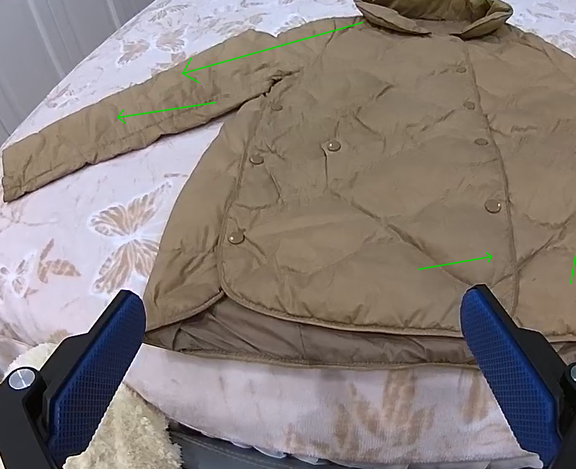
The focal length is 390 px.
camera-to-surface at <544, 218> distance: 277 millimeters.
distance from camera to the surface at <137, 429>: 260 millimeters.
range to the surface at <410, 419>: 254 millimeters.
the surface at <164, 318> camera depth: 279 millimeters.
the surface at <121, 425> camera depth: 257 millimeters.
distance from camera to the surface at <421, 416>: 252 millimeters.
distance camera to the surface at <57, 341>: 311 millimeters.
